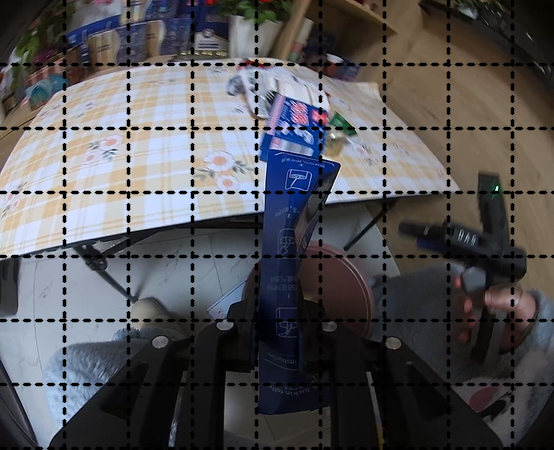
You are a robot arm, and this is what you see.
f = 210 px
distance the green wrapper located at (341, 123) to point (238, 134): 0.17m
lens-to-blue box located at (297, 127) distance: 0.26m
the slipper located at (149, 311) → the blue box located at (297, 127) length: 0.57m
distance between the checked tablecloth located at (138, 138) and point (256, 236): 0.59m
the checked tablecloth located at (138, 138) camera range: 0.25m
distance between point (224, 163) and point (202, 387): 0.26m
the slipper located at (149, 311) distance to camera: 0.49m
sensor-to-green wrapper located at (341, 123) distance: 0.31m
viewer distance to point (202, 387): 0.05m
